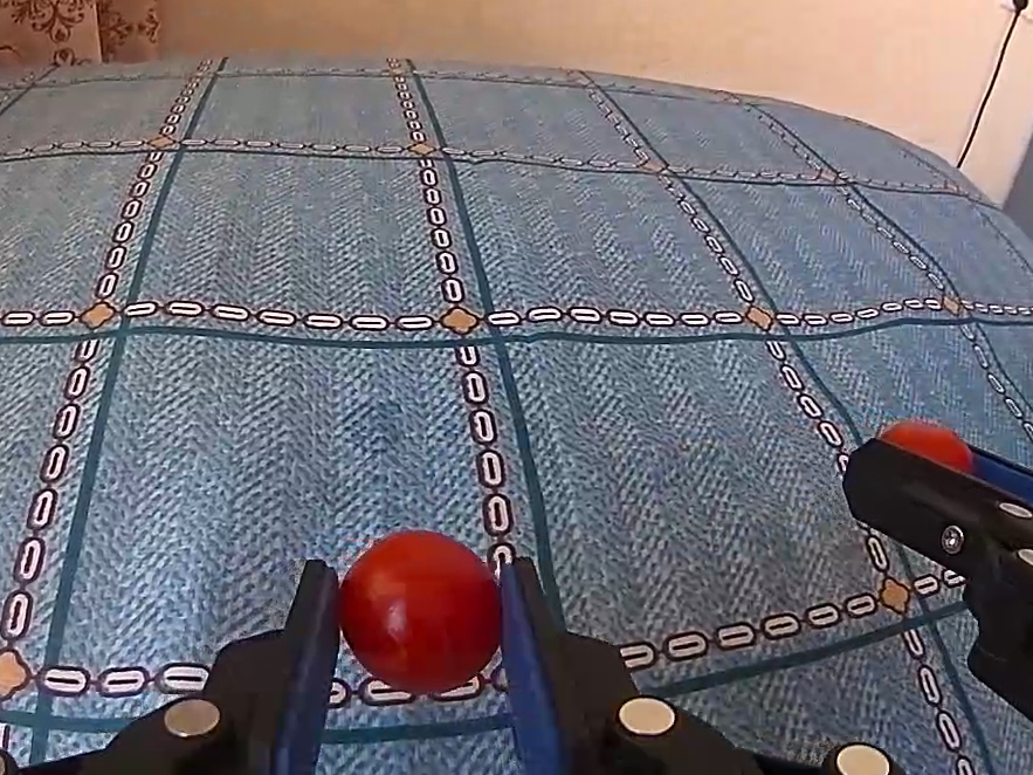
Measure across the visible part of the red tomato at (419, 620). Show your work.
Real size ≈ 2.8 cm
Edge pixels: (419, 530), (419, 693)
Apparent size = 693 - 530 = 163 px
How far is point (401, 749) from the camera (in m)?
0.148
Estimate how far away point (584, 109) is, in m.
0.414
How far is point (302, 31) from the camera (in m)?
0.979
